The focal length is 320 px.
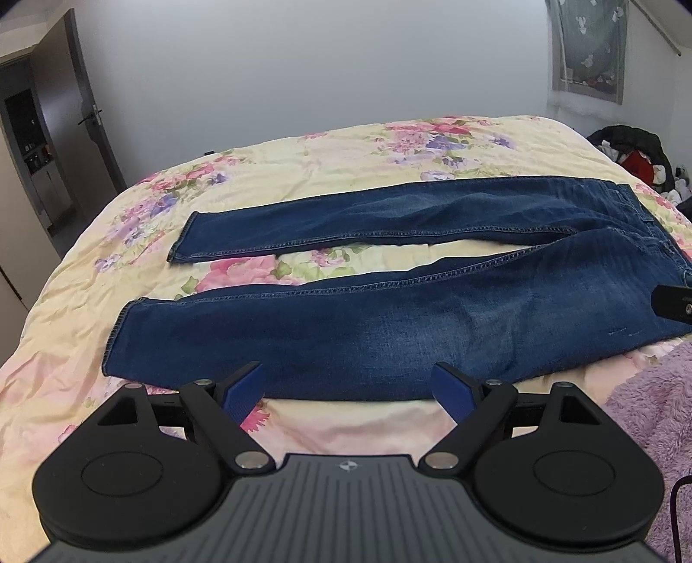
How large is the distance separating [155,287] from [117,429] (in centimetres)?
55.8

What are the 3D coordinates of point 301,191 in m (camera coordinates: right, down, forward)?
(-0.106, -0.228, 0.716)

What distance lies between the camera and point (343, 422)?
0.329 meters

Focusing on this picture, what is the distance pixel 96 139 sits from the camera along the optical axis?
1.656 m

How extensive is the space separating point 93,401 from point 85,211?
2.769 meters

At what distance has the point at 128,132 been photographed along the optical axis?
6.261 feet

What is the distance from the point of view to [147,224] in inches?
29.60

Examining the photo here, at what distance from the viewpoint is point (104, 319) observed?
45.8 cm

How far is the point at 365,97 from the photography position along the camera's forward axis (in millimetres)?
1885

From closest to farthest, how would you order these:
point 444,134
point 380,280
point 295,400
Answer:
1. point 295,400
2. point 380,280
3. point 444,134

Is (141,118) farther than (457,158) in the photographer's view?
Yes

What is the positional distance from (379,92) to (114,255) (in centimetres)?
189.1

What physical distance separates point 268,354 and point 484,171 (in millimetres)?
622

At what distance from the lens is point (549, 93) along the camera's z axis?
1.774 meters

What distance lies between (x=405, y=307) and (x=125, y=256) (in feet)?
2.208

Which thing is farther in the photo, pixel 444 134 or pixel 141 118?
pixel 141 118

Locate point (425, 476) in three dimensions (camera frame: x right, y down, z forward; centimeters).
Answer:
(1.6, 3.8, 5.6)

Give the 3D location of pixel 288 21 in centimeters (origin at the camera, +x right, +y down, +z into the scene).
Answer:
(-37.7, -171.4, 151.1)

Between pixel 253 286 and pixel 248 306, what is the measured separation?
0.064 m

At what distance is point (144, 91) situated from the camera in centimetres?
170.8

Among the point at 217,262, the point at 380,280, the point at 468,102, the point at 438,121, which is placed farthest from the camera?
the point at 468,102

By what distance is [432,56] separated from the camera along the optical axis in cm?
168.2

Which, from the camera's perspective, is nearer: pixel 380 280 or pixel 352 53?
pixel 380 280
